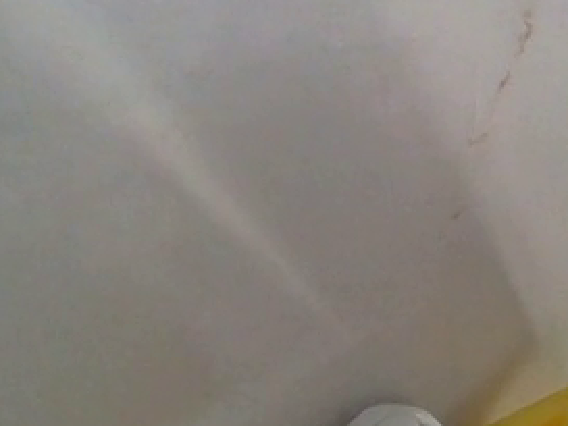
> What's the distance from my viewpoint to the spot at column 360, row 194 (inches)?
4.6in
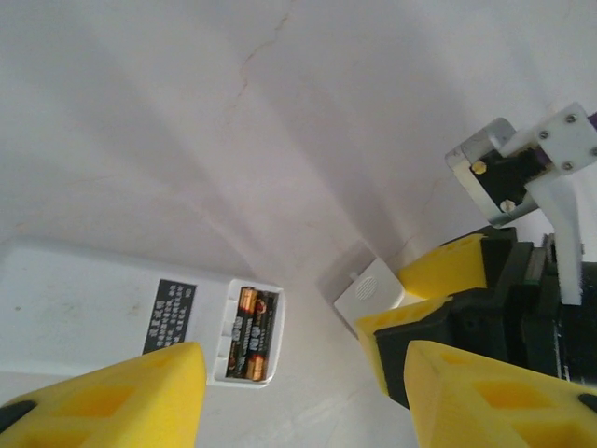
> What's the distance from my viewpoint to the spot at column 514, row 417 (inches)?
2.3in
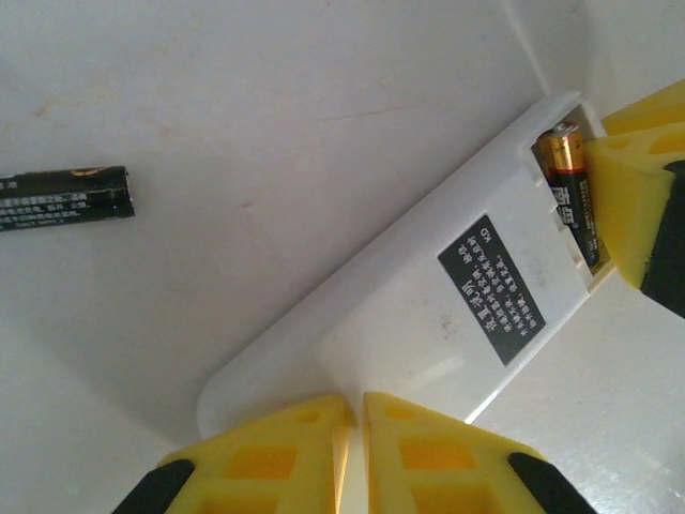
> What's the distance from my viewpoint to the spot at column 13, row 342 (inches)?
3.2in
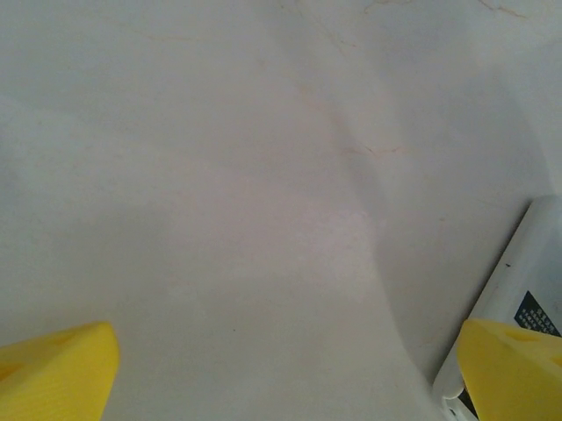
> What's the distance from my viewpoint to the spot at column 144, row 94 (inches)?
4.5in
